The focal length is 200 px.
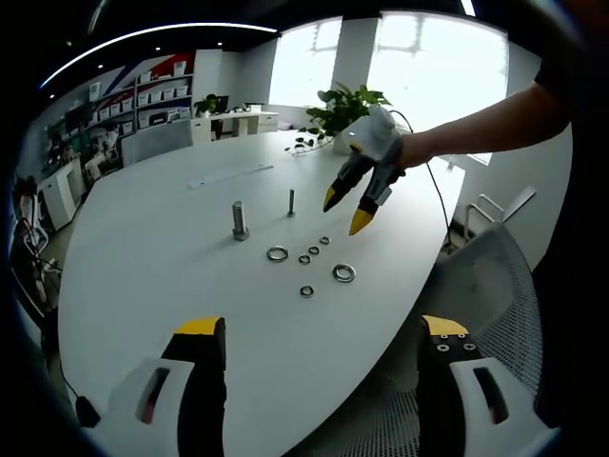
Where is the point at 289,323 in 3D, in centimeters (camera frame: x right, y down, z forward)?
(-3.2, 11.1, 22.9)

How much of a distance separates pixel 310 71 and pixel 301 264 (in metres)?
3.321

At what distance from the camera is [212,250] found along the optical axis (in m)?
0.308

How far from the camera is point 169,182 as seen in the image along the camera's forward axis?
503 millimetres

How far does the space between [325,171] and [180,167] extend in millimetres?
552

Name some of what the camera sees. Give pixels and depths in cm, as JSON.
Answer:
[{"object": "washers", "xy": [343, 273], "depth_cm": 30.7}, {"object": "bolts", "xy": [240, 219], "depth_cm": 32.1}]

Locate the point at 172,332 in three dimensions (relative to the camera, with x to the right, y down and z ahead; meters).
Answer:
(-0.178, 0.124, 0.181)

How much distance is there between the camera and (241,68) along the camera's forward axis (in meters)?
2.994

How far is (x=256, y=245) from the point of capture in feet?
1.096

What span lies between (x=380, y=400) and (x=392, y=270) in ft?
0.708

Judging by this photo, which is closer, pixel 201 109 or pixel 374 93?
pixel 374 93

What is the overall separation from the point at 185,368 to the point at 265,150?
87.9 cm

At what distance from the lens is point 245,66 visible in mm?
2916

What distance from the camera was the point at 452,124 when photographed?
0.235 meters

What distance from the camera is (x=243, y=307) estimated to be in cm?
23.7

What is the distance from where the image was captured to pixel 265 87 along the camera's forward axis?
9.742 ft

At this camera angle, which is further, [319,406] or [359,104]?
[359,104]

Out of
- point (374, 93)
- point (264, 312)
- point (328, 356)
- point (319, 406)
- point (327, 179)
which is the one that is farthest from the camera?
point (374, 93)
